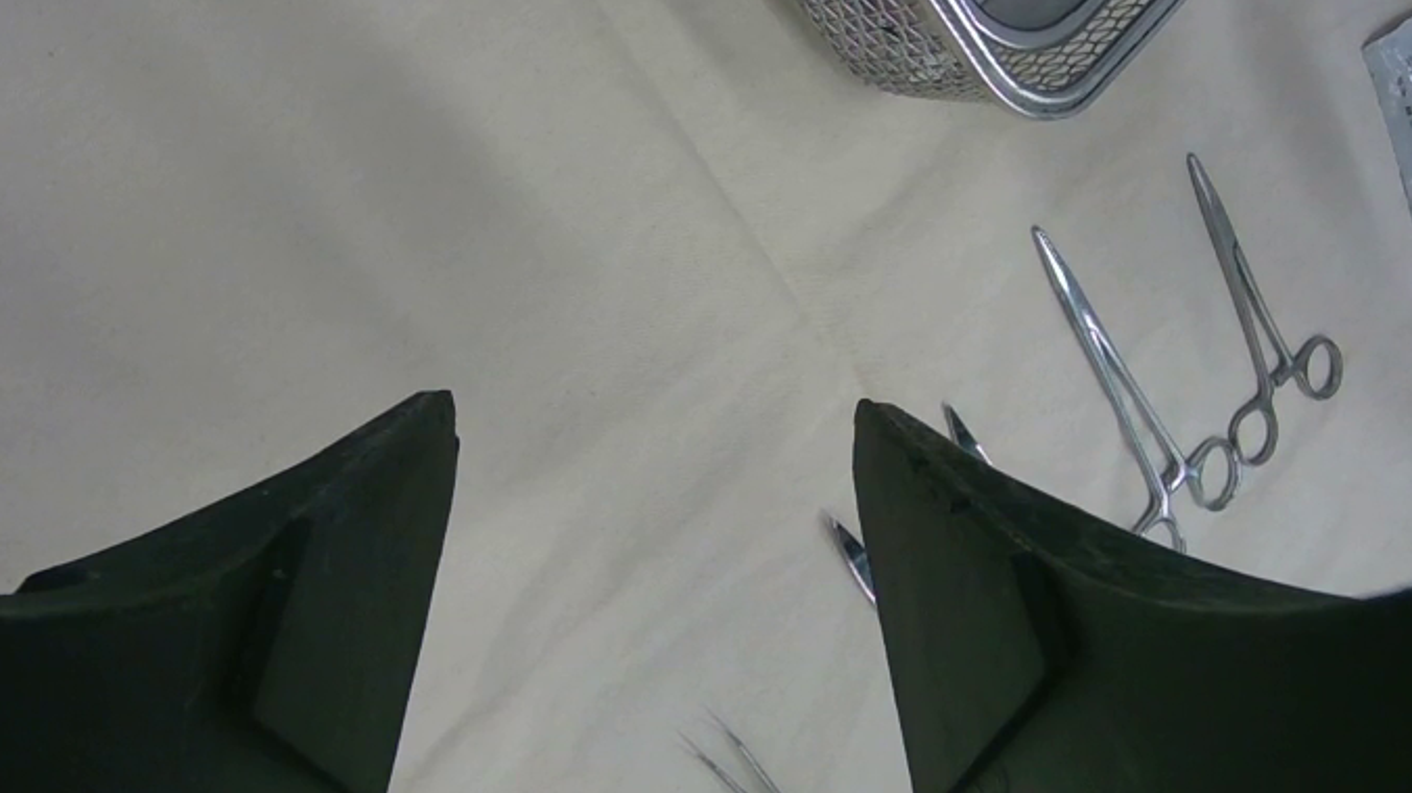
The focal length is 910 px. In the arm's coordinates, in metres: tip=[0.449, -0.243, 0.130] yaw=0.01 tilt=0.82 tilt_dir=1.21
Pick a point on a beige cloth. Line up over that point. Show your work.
Beige cloth: pixel (318, 103)
Where the gripper would land: (515, 328)
Gap right in the picture: about -0.048 m
Gap up in the picture: about 0.058 m
Picture right, in the arm's axes = (cos(yaw), sin(yaw)) = (cos(0.01), sin(0.01)) = (1.000, 0.010)
Picture up, in the arm's axes = (-sin(yaw), cos(yaw)) = (-0.010, 1.000)
Move = gap right * picture right + gap up * picture up = -0.048 * (1.000, 0.010) + 0.058 * (-0.010, 1.000) = (-0.049, 0.058) m
Goal = tip + move = (0.449, -0.243) + (-0.049, 0.058) = (0.400, -0.185) m
Distance to move = sqrt((-0.049)^2 + 0.058^2) = 0.076 m
Lined up to begin with (within 0.02 m)? 0.076 >= 0.02, so no
